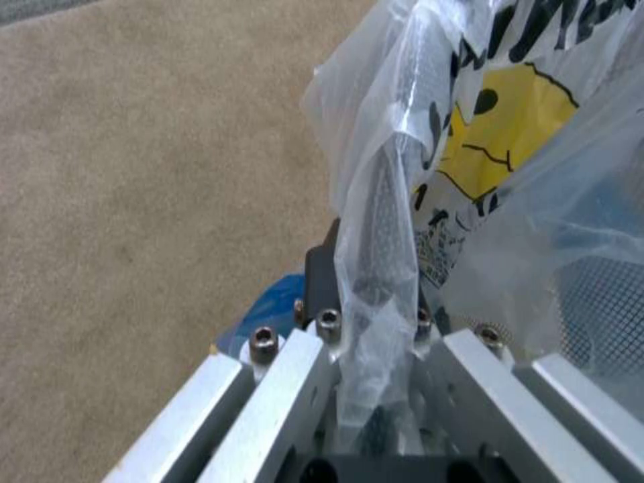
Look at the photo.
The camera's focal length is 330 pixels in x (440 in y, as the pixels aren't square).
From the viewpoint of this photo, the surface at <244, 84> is 64.2 centimeters away.
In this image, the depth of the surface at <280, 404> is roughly 7.1 centimeters.
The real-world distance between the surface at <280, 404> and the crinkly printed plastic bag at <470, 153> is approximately 16.8 centimeters.
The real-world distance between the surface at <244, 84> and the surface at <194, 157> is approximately 16.5 centimeters.
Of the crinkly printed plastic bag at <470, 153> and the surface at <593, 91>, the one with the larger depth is the crinkly printed plastic bag at <470, 153>.
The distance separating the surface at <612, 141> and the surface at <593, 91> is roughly 3.1 centimeters.
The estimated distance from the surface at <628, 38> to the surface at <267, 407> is 18.2 centimeters.
